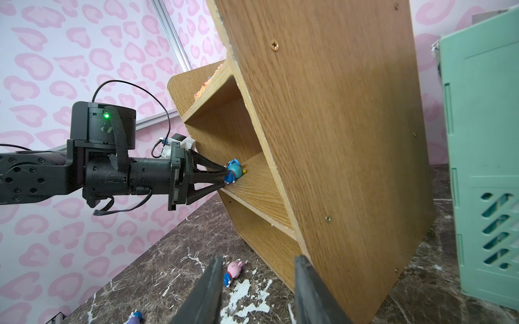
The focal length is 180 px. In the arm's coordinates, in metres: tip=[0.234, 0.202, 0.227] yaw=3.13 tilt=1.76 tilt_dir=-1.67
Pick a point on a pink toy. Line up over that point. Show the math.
Pink toy: at (235, 268)
Going straight down, the gripper lands: below the image
Offset right in the image ~ -0.128 m
Offset up in the image ~ 0.234 m
Image right, in the arm's axes = (cos(yaw), sin(yaw)) = (cos(3.13), sin(3.13)) = (-1.000, 0.012)
Image up, in the arm's axes = (-sin(yaw), cos(yaw)) = (-0.012, -1.000)
Move = offset right * image right + offset up * image up = -0.128 * (-1.000, 0.012) + 0.234 * (-0.012, -1.000) = (0.125, -0.236) m
New position = tip + move = (0.234, 0.202) + (0.125, -0.236) = (0.359, -0.034) m
Distance to move = sqrt(0.125**2 + (-0.236)**2) = 0.267 m
Lined up before moving (within 0.02 m)? 0.267 >= 0.02, so no
